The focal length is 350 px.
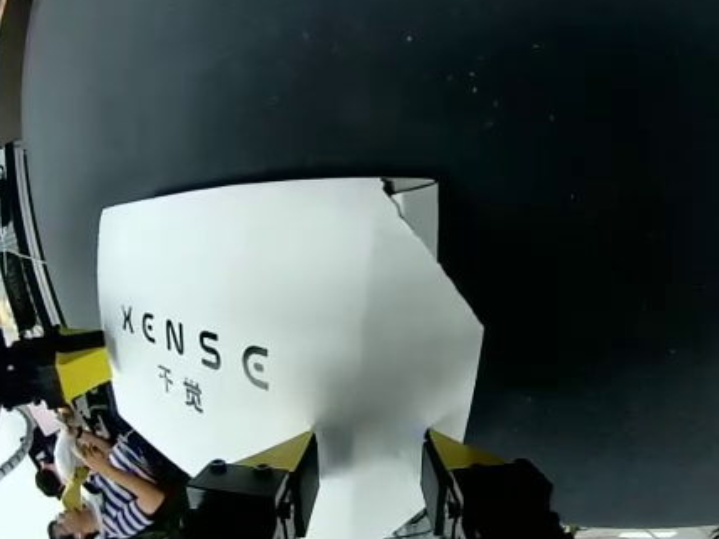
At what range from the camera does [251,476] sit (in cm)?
7.3

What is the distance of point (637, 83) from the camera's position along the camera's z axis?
7.8 centimetres

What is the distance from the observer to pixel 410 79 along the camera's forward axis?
0.384 ft

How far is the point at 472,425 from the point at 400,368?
0.06m

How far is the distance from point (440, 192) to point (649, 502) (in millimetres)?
192

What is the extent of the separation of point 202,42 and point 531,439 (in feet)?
0.87

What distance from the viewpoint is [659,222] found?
0.09 m

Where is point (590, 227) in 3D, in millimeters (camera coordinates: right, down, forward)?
(78, -17, 102)

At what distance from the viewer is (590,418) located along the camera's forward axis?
11.7 cm

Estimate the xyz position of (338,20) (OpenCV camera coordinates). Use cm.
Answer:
(-1.0, -10.4, 12.1)

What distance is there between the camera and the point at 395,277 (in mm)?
108

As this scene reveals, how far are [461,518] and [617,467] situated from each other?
117 mm

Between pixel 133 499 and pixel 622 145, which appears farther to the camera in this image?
pixel 133 499

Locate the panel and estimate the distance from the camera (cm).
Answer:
[288, 311], 12.2 cm

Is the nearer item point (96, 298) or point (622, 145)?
point (622, 145)

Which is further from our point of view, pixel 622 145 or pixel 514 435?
pixel 514 435

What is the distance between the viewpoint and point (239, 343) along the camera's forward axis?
13.3cm

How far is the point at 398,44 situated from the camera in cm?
11.4
